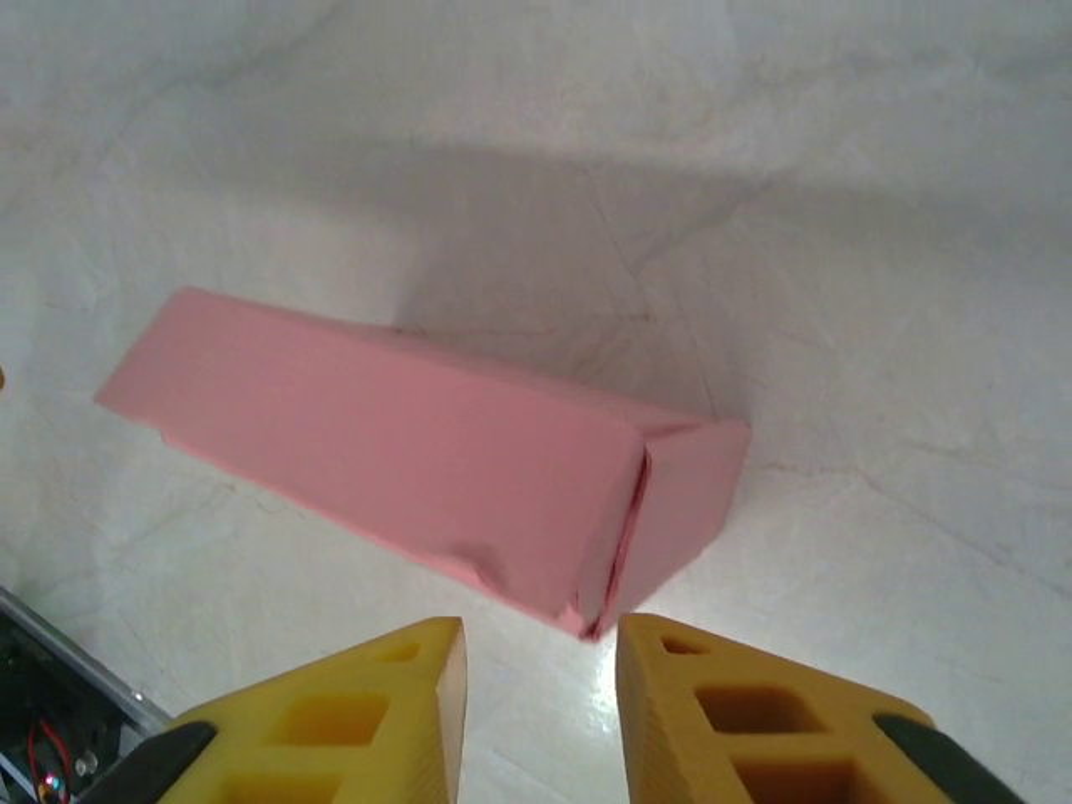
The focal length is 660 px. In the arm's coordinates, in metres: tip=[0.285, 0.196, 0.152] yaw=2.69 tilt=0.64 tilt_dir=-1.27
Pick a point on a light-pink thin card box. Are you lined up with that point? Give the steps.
Light-pink thin card box: pixel (560, 494)
Spot straight below the gripper: (621, 589)
Gap right in the image ~ -0.010 m
Gap up in the image ~ 0.018 m
Image right, in the arm's axes = (cos(yaw), sin(yaw)) = (cos(2.69), sin(2.69)) = (-0.900, 0.436)
Image up, in the arm's axes = (-sin(yaw), cos(yaw)) = (-0.436, -0.900)
Move = gap right * image right + gap up * image up = -0.010 * (-0.900, 0.436) + 0.018 * (-0.436, -0.900) = (0.001, -0.021) m
New position = tip + move = (0.285, 0.196) + (0.001, -0.021) = (0.286, 0.175) m
Distance to move = sqrt(0.001**2 + (-0.021)**2) = 0.021 m
Lined up (within 0.02 m)? 0.021 >= 0.02, so no
